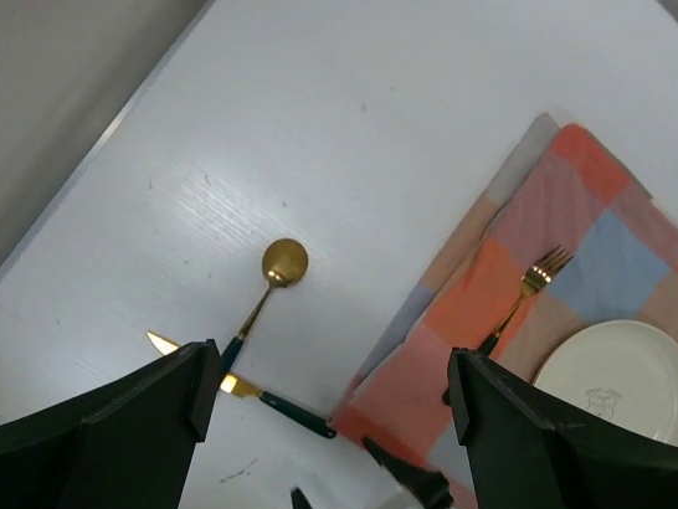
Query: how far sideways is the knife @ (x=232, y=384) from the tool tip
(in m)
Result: left 0.103 m
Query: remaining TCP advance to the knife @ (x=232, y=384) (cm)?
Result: 14.4 cm
